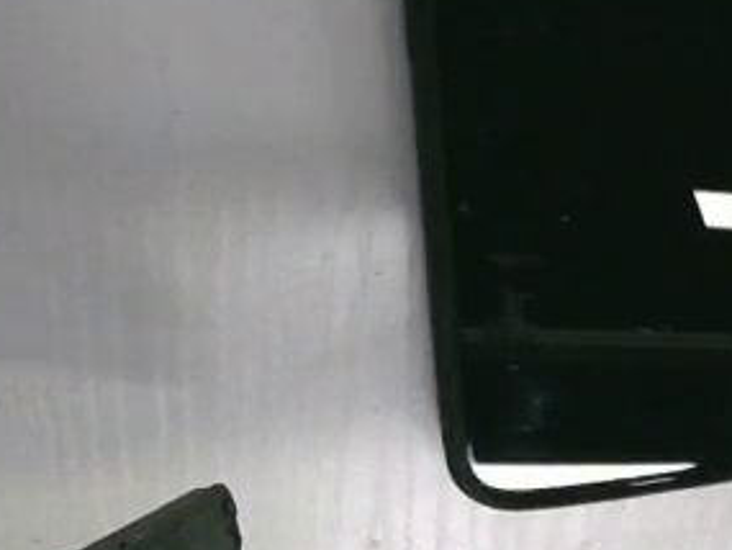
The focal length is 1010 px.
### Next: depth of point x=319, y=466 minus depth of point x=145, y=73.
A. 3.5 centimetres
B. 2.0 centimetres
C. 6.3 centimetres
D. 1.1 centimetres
A

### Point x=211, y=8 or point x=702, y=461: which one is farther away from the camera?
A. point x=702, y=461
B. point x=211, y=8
A

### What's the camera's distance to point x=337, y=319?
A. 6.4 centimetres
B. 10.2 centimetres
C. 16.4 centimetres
C

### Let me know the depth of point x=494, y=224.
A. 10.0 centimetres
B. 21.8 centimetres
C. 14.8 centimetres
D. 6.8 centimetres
C

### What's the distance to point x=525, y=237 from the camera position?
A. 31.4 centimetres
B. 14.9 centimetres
B

